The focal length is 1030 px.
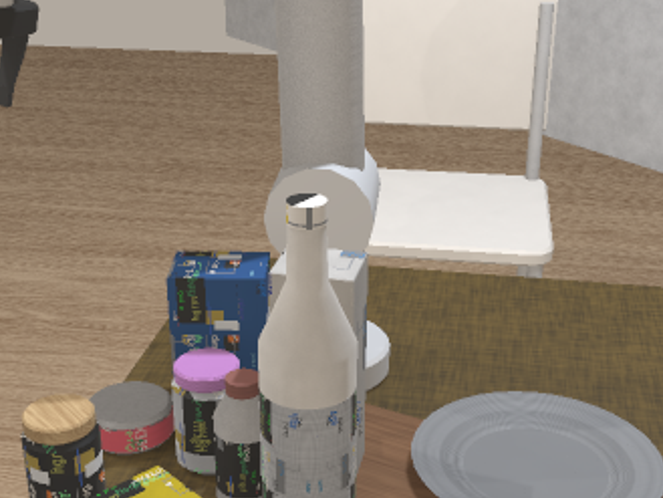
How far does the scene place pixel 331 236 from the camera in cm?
99.6

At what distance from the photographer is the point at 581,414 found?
3.308 ft

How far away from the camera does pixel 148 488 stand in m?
0.799

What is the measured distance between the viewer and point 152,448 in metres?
0.970

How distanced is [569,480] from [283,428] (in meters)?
0.303

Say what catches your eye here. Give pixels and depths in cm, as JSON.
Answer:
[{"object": "jar", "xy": [63, 452], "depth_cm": 81.2}, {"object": "bottle", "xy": [238, 444], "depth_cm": 85.5}]

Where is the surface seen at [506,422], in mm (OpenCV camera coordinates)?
(172, 170, 1006)

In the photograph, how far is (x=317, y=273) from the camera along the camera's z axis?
74.2 cm

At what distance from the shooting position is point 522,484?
917 millimetres

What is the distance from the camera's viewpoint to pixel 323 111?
0.967 m

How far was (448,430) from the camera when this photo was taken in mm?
984

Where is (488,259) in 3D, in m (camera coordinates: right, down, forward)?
(0.276, 0.018, 1.809)
